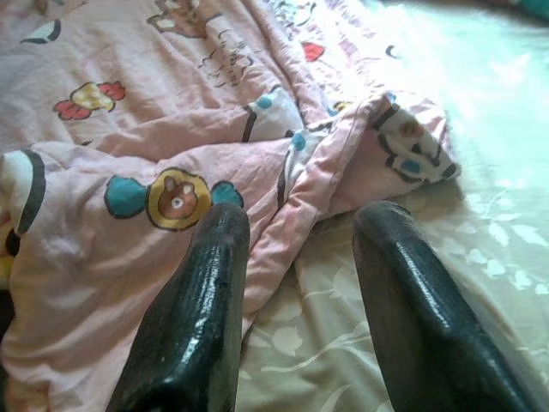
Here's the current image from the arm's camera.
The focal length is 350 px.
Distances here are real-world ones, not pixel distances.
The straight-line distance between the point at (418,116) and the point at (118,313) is 477 millimetres.
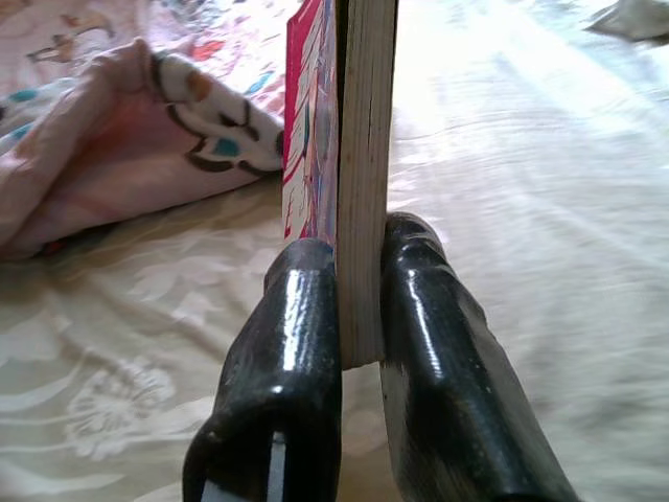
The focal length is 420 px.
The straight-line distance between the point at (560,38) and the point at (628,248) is 371 millimetres.
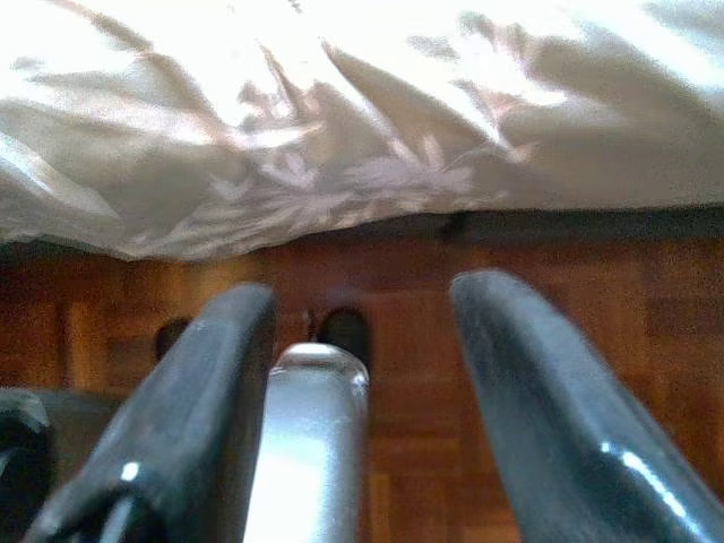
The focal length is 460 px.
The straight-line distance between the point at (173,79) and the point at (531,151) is 191 millimetres.
